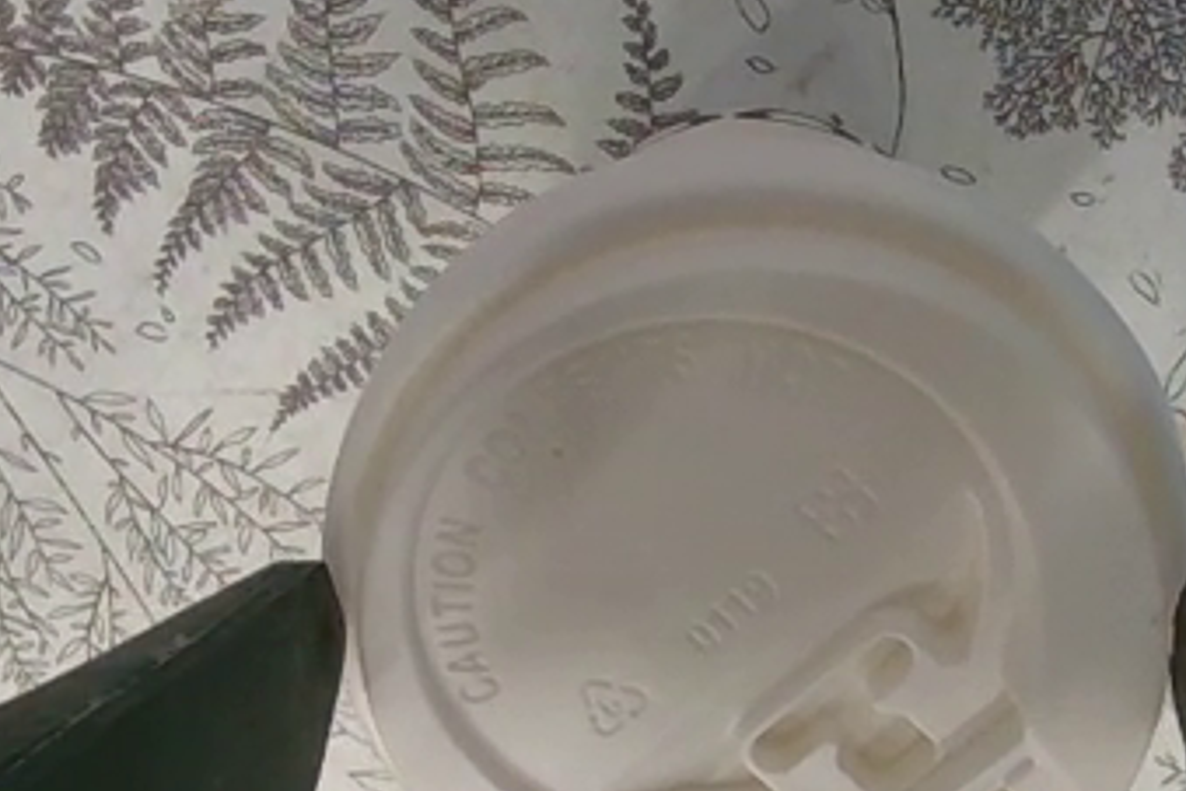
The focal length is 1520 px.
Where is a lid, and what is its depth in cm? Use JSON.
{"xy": [764, 544], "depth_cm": 14.3}
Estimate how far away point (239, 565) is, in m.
0.276
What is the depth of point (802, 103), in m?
0.247
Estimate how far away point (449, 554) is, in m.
0.144
